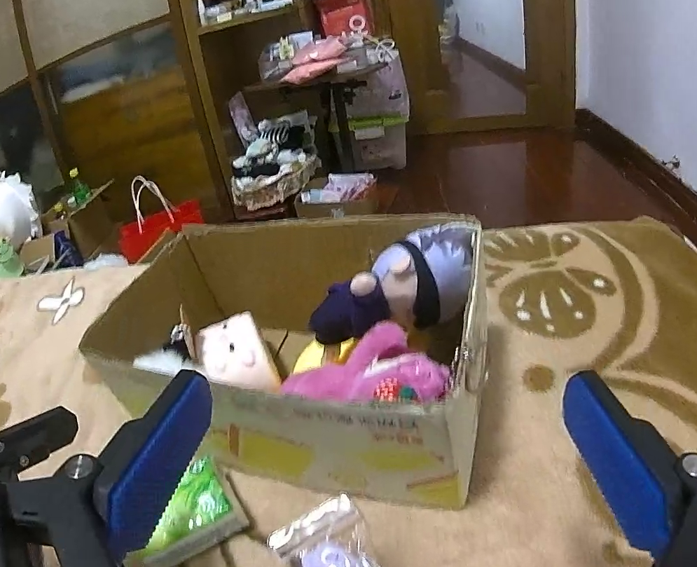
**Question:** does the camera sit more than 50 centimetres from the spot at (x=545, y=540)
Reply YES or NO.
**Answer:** NO

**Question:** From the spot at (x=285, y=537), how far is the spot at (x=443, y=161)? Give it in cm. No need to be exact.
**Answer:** 169 centimetres

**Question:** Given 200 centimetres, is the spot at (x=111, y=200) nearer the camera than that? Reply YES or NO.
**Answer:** YES

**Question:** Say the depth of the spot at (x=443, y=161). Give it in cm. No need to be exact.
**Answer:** 172 centimetres

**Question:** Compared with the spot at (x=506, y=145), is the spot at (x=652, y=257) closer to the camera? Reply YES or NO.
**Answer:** YES

